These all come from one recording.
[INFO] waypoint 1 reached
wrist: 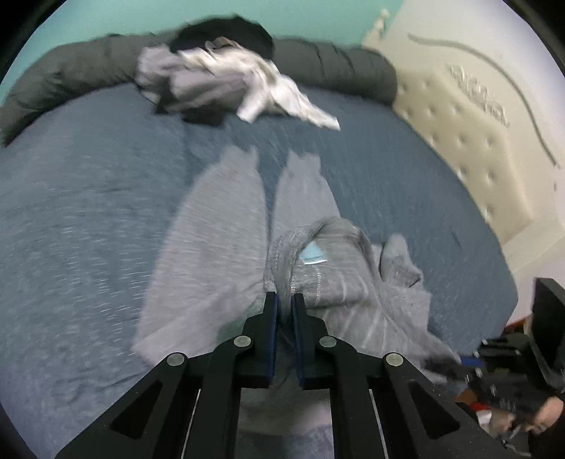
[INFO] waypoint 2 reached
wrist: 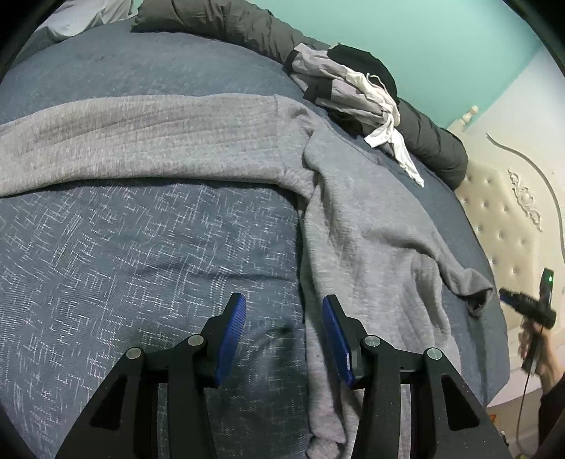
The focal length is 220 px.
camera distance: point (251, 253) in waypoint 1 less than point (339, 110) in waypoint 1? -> yes
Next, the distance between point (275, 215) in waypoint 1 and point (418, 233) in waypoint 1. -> Approximately 0.336 m.
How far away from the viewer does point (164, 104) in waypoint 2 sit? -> Its depth is about 0.181 m.
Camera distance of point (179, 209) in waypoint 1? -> 0.297 m from the camera.
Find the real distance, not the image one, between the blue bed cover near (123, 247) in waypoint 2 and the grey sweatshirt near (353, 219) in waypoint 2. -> About 0.221 m, straight-line.
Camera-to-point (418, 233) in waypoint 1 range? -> Somewhere near 0.433 m.
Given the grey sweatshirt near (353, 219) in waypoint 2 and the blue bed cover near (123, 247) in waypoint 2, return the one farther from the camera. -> The grey sweatshirt is further.
